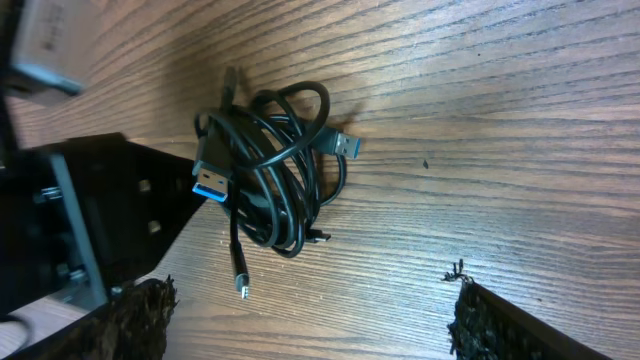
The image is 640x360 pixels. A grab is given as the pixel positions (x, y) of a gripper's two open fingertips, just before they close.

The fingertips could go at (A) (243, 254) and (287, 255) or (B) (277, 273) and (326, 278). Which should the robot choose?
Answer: A

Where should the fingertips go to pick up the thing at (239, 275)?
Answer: [[243, 255], [287, 260]]

